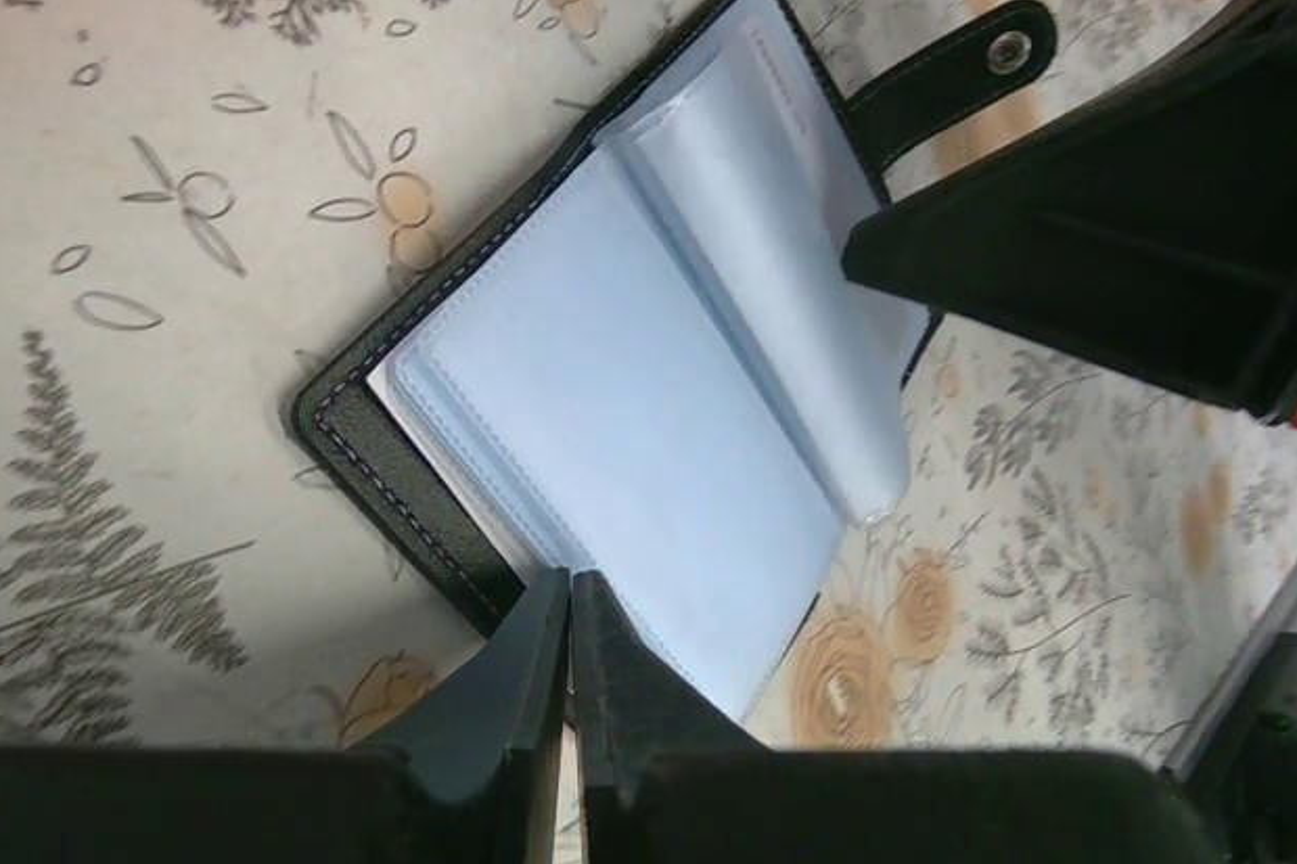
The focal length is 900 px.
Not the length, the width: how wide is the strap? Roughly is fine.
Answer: 2 centimetres
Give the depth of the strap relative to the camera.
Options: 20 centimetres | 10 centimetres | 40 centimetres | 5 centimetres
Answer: 20 centimetres
